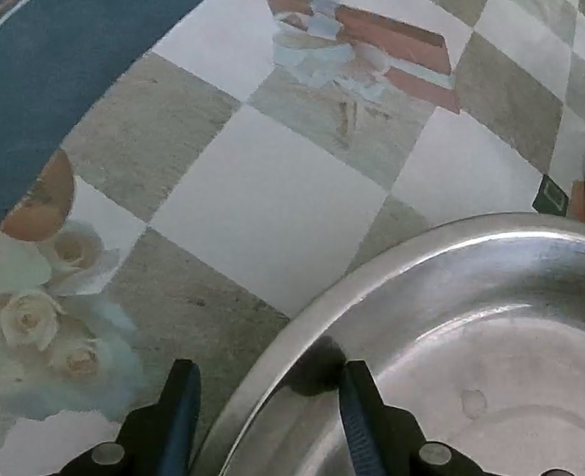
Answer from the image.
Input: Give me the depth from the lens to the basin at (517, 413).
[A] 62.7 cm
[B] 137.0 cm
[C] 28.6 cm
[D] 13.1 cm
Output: [D]
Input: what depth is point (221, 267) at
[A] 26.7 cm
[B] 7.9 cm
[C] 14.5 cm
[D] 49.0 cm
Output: [C]
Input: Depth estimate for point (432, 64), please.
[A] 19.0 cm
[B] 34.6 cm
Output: [A]
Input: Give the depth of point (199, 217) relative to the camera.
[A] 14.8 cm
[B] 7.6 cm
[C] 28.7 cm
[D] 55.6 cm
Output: [A]
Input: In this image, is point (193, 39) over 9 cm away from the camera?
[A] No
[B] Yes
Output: [B]
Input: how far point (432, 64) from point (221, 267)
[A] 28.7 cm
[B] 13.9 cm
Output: [B]
